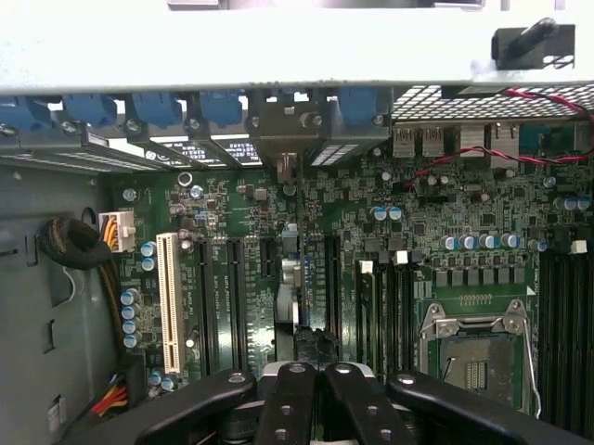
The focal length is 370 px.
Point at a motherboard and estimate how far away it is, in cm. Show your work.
Position in the image: (419, 271)
Opposite edges: (120, 261), (542, 281)
Span in pixels = √((542 − 120)² + (281 − 261)²) = 422 px
Real span ≈ 27.7 cm
Distance from the camera = focal length × real span / span in pixels = 370 × 27.7 / 422 = 24.3 cm
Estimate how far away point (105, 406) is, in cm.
19.6
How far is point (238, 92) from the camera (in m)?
0.111
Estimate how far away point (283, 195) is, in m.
0.231
